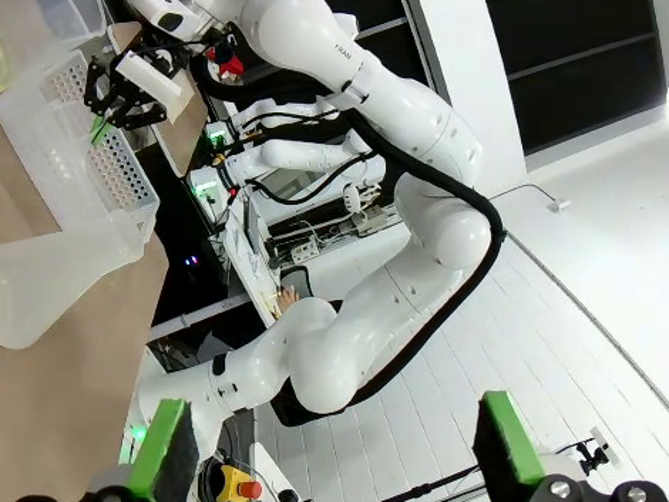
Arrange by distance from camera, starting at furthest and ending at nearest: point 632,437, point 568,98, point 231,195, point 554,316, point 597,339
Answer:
point 568,98, point 554,316, point 597,339, point 632,437, point 231,195

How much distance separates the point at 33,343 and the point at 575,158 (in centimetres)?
556.0

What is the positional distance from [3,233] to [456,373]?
3.266m

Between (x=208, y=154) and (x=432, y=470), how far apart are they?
2168 mm

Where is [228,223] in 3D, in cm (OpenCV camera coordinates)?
(-43.8, -11.3, 209.7)

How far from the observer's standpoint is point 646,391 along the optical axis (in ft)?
8.685

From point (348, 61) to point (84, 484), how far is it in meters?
0.532

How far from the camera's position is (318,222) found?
5.039 meters

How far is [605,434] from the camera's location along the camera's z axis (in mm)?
2555

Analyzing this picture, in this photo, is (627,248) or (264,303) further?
(627,248)

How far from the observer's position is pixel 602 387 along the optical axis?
2.822 metres

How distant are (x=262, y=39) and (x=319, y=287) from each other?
169.79 inches

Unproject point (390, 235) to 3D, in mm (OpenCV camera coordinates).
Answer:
(559, -157, 5107)

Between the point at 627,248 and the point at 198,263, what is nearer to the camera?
the point at 198,263

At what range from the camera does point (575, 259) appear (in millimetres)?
3867

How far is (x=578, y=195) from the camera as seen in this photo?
455.7 cm

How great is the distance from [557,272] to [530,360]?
0.950 meters

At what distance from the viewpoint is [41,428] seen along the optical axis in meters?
0.414

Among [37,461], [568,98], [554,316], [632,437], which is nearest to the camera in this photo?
[37,461]

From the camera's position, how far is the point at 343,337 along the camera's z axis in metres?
0.808

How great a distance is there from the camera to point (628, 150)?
15.888 feet

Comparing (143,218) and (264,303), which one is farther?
(264,303)

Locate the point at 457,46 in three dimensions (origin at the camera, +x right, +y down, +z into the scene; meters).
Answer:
(1.144, -1.919, 4.467)
